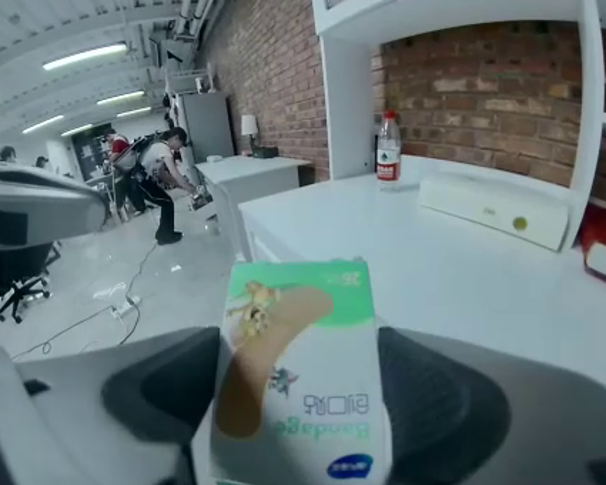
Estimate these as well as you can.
How much distance separates the camera from the surface at column 157, row 111 (inches)? Roughly is fine. 156 in
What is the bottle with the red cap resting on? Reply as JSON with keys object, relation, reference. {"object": "bottle with red cap", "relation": "on", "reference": "white desk"}
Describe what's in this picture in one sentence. A gripper holds a bandage box up in front of a white desk with a red-capped bottle on it, in a workshop-like room with brick walls and people in the background.
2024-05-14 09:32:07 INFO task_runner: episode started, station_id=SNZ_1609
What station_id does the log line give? The station_id in the log is SNZ_1609.
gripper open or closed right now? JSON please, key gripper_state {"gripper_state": "closed on an object"}
If I'm looking through this camera, how far away is the surface at column 382, row 200 (inches)? Roughly is fine. 22 in
is the small green-and-white bandage box at pixel column 300, row 387 closer than 1 in to the camera no
